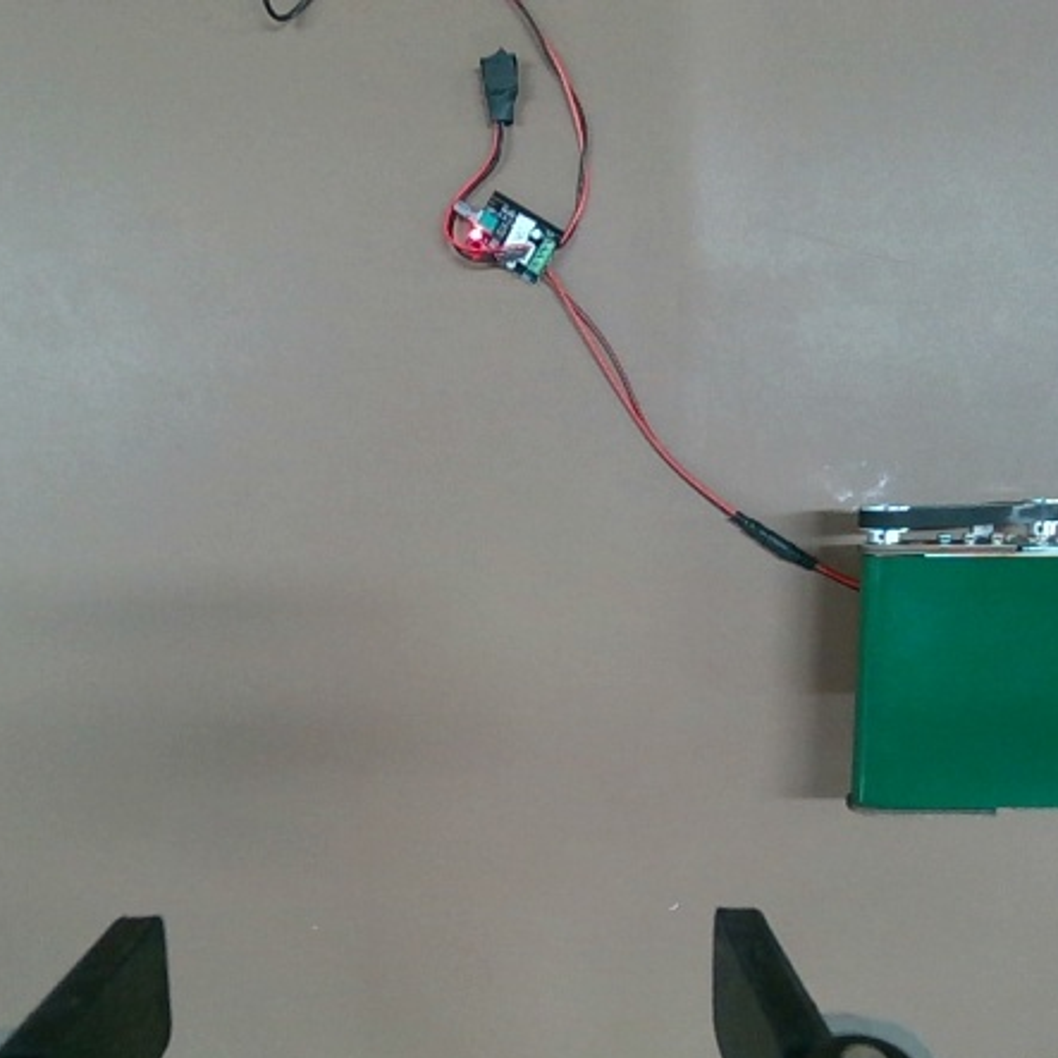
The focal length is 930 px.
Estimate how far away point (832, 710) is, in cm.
59.8
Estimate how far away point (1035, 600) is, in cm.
50.9
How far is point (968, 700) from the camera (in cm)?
52.1
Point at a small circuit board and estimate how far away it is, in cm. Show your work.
Pixel: (505, 220)
Edge pixels: (479, 216), (551, 259)
Span in pixels = √((551 - 479)² + (259 - 216)²) = 84 px
Real span ≈ 5.0 cm
Depth = focal length × real span / span in pixels = 930 × 5.0 / 84 = 55.4 cm
